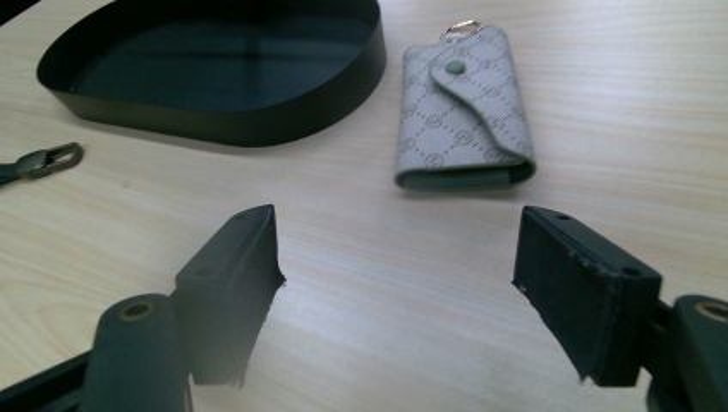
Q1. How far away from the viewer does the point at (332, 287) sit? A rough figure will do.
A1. ~17 cm

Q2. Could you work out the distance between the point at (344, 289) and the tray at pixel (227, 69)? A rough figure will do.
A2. ~21 cm

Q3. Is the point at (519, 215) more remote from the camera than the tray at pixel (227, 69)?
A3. No

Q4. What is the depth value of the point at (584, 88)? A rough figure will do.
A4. ~21 cm

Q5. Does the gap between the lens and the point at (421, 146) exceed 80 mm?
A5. Yes

